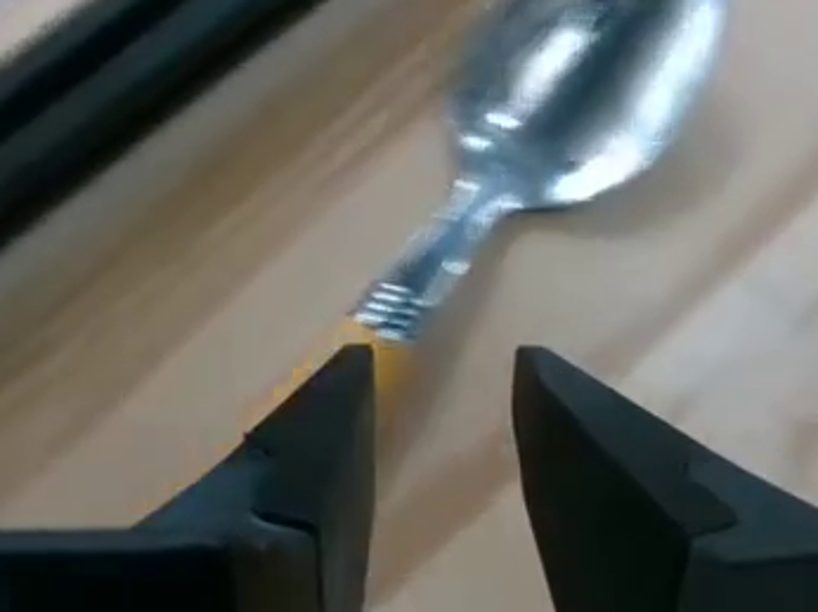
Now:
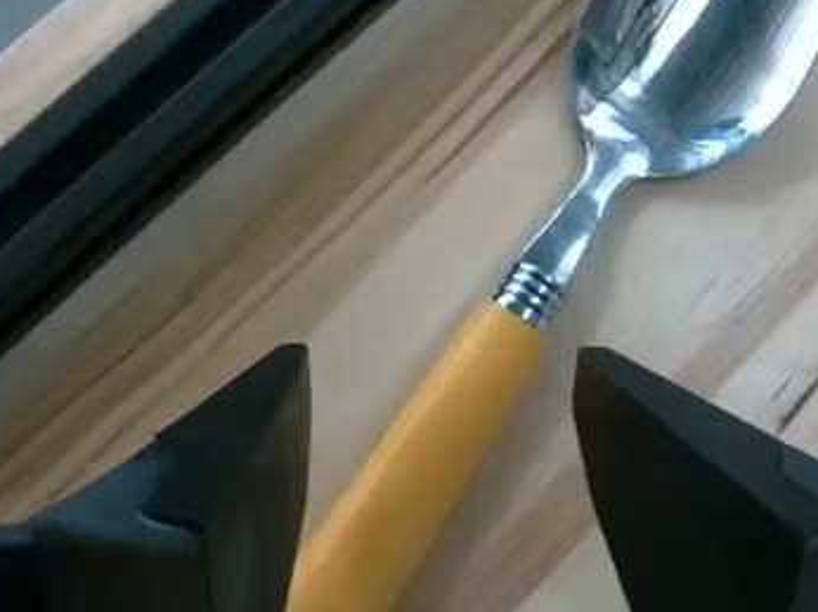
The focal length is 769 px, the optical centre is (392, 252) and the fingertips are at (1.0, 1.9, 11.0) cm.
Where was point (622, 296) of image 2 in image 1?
[493, 321]
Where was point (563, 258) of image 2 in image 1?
[433, 281]
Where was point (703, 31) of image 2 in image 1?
[583, 71]
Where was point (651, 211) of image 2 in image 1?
[527, 240]
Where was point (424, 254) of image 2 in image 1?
[307, 263]
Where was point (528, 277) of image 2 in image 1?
[392, 298]
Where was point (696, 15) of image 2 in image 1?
[577, 55]
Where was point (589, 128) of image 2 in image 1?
[470, 155]
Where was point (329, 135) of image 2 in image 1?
[225, 145]
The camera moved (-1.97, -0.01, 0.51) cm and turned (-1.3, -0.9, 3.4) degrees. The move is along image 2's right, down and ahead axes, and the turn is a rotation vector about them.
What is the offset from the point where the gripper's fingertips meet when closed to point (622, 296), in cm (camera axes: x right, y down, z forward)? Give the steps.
Match in image 1: (493, 321)
Lens distortion: small
Corrected for the turn = (493, 321) rotated by (1.3, 0.9, -3.4) degrees = (509, 297)
Parallax in x = 509 - 622 = -113 px
Pixels from centre = 509 - 392 = 117 px
Depth = (focal length × move right - pixels from centre × move ahead) / parallax = (769 × (-1.97) - 117 × 0.51) / (-113) = (-1514.93 - 59.67) / (-113) = -1574.6 / (-113) = 13.9 cm
Right of the camera = (x - centre x) × depth / focal length = (622 - 392) × 13.9 / 769 = 4.2 cm
Down from the camera = (y - centre y) × depth / focal length = (296 - 252) × 13.9 / 769 = 0.8 cm
Offset = (right, down, depth) - fingertips = (4.2, 0.8, 13.9) - (1.0, 1.9, 11.0) = (3.2, -1.1, 2.9) cm
Between the fingers? no
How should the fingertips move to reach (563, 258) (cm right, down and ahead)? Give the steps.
Match in image 1: (433, 281)
Lens distortion: small
Corrected for the turn = (433, 281) rotated by (1.3, 0.9, -3.4) degrees = (446, 261)
Parallax in x = 446 - 563 = -117 px
Pixels from centre = 446 - 392 = 54 px
Depth = (focal length × move right - pixels from centre × move ahead) / parallax = (769 × (-1.97) - 54 × 0.51) / (-117) = (-1514.93 - 27.54) / (-117) = -1542.47 / (-117) = 13.2 cm
Right of the camera = (x - centre x) × depth / focal length = (563 - 392) × 13.2 / 769 = 2.9 cm
Down from the camera = (y - centre y) × depth / focal length = (258 - 252) × 13.2 / 769 = 0.1 cm
Offset = (right, down, depth) - fingertips = (2.9, 0.1, 13.2) - (1.0, 1.9, 11.0) = (1.9, -1.8, 2.2) cm
Between the fingers? no
